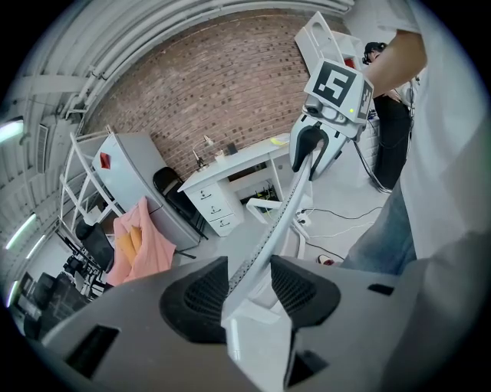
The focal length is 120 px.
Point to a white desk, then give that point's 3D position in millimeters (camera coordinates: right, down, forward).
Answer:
(249,155), at (18, -358, 954)

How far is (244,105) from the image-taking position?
1.11 meters

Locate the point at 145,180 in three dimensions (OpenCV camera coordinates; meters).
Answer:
(-0.962, -0.164, 0.877)

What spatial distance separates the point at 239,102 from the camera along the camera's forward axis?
1.09 metres

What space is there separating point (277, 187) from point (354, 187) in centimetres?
98.2

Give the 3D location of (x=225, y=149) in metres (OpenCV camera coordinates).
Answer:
(-0.268, -0.596, 1.359)

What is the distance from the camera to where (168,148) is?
4.095 ft

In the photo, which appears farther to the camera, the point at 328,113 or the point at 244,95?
the point at 244,95

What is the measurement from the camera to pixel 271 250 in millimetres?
102

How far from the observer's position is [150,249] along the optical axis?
726 millimetres

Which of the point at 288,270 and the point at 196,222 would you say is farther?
the point at 196,222

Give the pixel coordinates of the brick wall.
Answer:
(192,92)

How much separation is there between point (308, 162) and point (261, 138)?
130.8 centimetres

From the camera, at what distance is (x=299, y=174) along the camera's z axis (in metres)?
0.19

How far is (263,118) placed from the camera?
47.41 inches

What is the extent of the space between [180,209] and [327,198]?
163.8 cm

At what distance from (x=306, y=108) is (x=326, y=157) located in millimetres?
88

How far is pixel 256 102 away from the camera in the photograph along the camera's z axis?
1101 millimetres
